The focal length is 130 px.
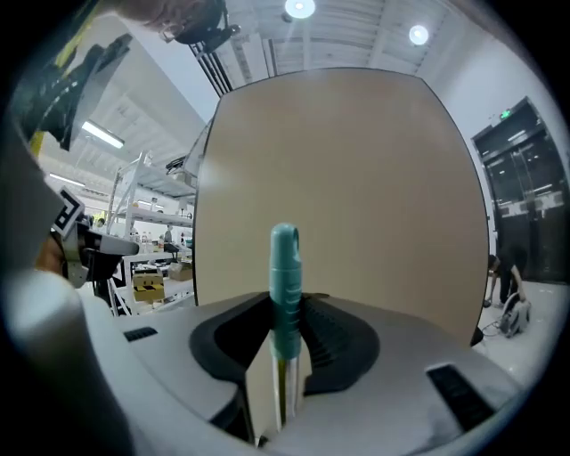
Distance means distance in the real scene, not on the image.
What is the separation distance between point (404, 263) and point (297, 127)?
42.3 centimetres

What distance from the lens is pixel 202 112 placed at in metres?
1.18

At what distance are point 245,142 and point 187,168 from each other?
257 millimetres

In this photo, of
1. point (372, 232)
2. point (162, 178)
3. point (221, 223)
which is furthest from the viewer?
point (162, 178)

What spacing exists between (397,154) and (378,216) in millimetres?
178

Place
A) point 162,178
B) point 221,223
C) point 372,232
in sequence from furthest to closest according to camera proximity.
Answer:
1. point 162,178
2. point 221,223
3. point 372,232

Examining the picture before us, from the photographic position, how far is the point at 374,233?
251 mm

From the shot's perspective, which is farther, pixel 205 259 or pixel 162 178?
pixel 162 178

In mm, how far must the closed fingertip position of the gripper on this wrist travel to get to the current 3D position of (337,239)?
200

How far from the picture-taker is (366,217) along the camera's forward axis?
259mm

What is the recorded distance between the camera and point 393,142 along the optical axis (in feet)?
0.84

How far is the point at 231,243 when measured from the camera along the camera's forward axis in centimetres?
32.2

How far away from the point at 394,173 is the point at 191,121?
2.06 meters

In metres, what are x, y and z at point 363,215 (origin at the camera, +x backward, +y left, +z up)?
(-0.260, -0.166, 0.024)

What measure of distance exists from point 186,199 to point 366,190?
2603 mm

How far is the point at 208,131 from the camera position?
405 millimetres

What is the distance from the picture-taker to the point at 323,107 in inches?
12.23

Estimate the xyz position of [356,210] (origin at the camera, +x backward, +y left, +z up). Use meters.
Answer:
(-0.265, -0.152, 0.035)

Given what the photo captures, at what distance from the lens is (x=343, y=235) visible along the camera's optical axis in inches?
10.46

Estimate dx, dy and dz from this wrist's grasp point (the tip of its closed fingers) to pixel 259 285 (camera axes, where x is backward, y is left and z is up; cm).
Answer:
(-18.7, 5.2, -8.1)

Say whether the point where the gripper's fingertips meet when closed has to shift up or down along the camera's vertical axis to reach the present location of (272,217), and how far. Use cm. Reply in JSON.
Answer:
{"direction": "up", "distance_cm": 7.5}

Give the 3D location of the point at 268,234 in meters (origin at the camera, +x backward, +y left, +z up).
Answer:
(-0.302, 0.037, -0.017)

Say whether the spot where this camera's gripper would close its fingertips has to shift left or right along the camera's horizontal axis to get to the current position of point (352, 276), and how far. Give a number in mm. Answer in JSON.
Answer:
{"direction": "right", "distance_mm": 145}

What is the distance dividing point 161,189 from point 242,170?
214.6 centimetres

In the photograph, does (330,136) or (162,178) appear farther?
(162,178)

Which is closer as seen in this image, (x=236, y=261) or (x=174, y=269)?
(x=236, y=261)

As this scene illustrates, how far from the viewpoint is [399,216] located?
0.24 meters
